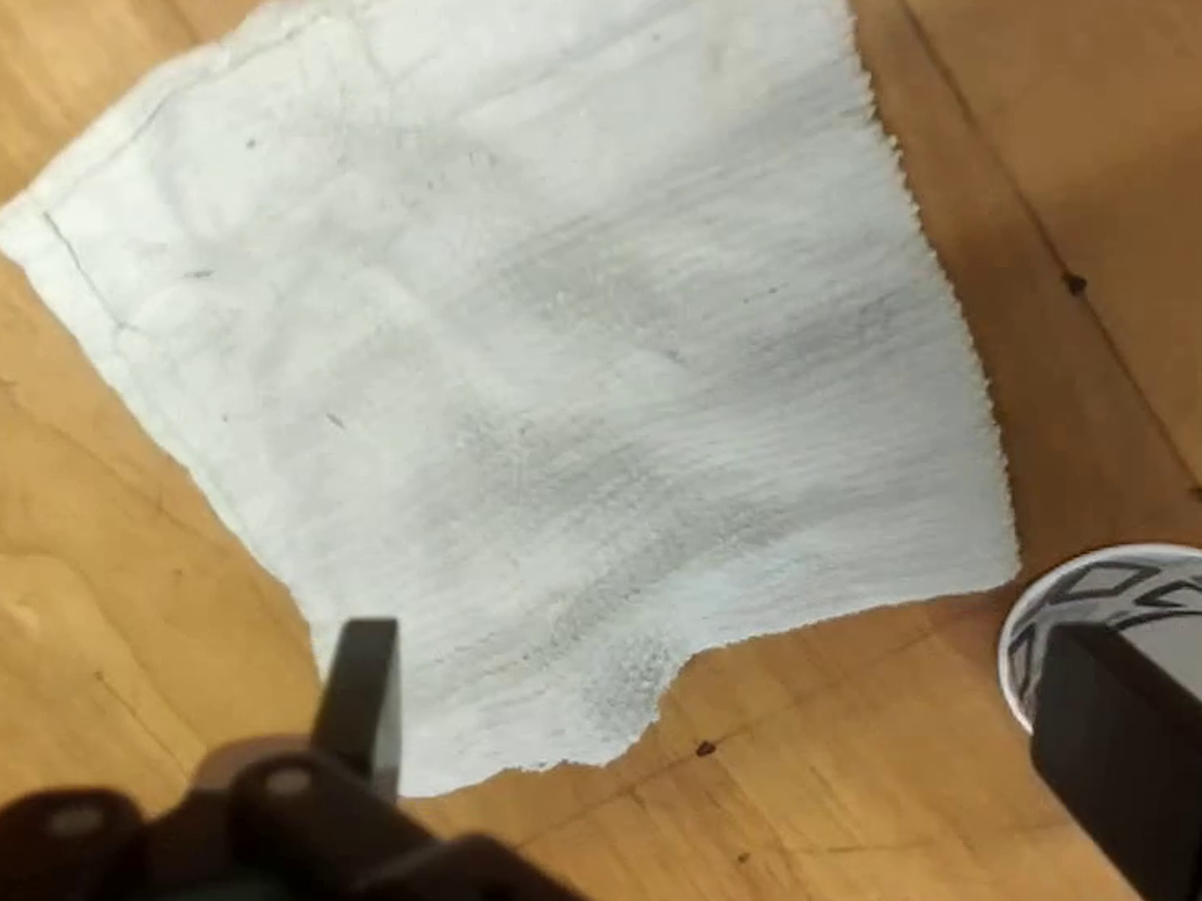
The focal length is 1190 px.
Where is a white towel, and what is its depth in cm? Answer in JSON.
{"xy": [474, 258], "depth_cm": 32.0}
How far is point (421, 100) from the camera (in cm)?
30.5
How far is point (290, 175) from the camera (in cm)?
31.7
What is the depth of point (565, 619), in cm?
35.1
